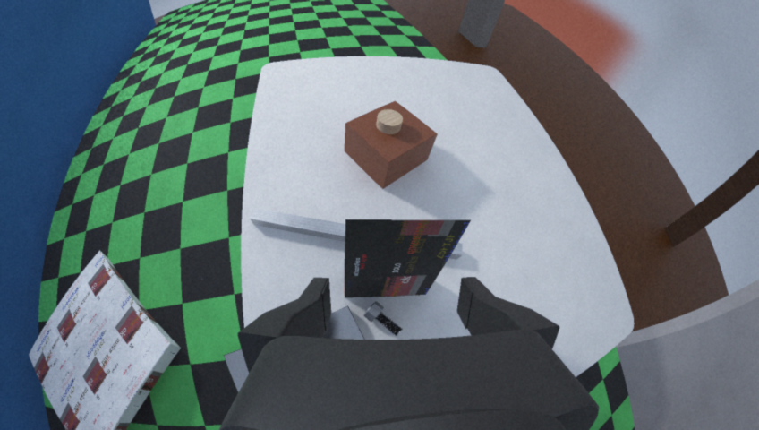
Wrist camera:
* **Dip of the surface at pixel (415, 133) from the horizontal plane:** 0°
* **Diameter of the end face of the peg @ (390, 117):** 2.2 centimetres
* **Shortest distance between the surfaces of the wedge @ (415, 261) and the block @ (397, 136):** 7.9 centimetres
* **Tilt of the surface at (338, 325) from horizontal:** 0°
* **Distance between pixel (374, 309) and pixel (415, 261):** 5.0 centimetres
